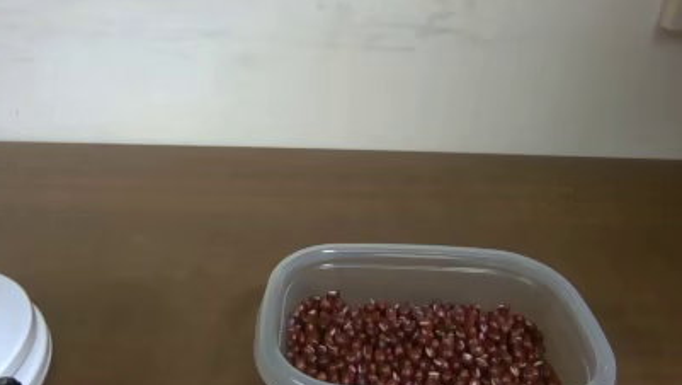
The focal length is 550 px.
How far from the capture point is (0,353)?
0.906ft

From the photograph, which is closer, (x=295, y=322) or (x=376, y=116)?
(x=295, y=322)

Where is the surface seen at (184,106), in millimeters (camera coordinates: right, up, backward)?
(-173, 94, -599)

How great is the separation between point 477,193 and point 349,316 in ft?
0.925

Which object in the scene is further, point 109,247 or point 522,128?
point 522,128

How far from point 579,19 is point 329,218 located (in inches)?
12.65

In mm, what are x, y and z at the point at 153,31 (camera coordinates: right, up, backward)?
(-194, 166, -562)

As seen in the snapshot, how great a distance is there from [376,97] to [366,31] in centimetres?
7.1

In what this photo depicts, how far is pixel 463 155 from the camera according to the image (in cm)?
61.9

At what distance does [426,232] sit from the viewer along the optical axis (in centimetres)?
47.3

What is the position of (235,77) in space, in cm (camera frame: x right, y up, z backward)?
(-11.3, 12.2, -58.5)

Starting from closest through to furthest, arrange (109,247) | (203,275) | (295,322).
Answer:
(295,322) < (203,275) < (109,247)

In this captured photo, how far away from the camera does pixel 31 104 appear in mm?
594

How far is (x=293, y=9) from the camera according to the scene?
55.5cm

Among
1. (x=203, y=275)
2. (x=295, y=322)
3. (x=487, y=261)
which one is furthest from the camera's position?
(x=203, y=275)

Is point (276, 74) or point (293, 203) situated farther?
point (276, 74)

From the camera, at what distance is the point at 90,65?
576mm

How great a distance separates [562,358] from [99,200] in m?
0.409

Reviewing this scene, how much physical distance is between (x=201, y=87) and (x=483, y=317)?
1.339ft

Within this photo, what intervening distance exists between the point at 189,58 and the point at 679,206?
1.638ft

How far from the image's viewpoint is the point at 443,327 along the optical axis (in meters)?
0.292

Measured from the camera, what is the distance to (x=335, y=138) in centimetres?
61.8

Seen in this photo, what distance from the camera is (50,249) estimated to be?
426 millimetres
